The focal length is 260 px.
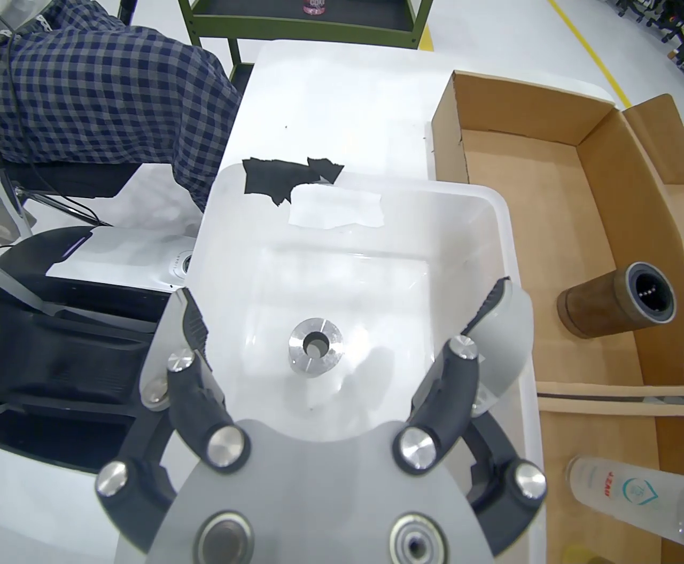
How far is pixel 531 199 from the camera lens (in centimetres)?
28.7

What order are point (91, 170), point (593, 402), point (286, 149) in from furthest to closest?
point (91, 170) → point (286, 149) → point (593, 402)

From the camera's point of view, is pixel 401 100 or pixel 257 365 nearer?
pixel 257 365

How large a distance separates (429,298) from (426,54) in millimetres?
409

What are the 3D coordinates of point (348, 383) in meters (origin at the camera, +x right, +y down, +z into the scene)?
(0.013, 0.093, 0.219)

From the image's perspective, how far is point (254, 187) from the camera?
0.186 metres

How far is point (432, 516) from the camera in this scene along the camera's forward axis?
47 mm

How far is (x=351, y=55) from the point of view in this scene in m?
0.382

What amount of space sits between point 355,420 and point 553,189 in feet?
1.137

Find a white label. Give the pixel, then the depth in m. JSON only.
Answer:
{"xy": [337, 209], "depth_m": 0.202}

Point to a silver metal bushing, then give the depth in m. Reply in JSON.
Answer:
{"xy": [315, 346], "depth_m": 0.186}

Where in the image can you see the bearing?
(615, 305)

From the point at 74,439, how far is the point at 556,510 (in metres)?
0.718

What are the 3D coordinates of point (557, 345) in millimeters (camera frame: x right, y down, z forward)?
(213, 67, 229)

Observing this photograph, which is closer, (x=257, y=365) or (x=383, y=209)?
(x=383, y=209)

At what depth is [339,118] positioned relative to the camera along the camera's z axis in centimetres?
33.3

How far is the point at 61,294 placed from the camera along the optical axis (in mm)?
503

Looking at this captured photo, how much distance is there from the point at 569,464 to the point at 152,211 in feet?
3.990

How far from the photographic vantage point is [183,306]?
100 mm

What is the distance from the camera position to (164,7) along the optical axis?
151.8 centimetres
